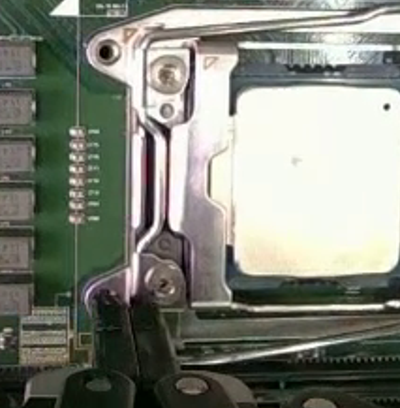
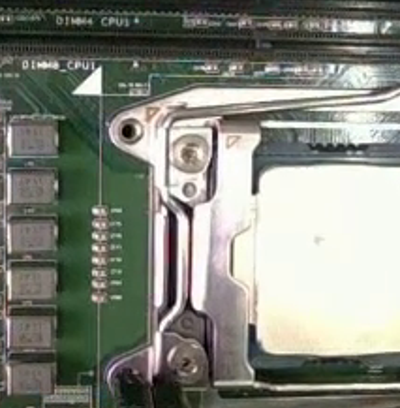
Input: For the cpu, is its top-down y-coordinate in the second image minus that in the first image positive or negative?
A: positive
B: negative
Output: A
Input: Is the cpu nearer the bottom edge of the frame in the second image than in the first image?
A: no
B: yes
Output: B
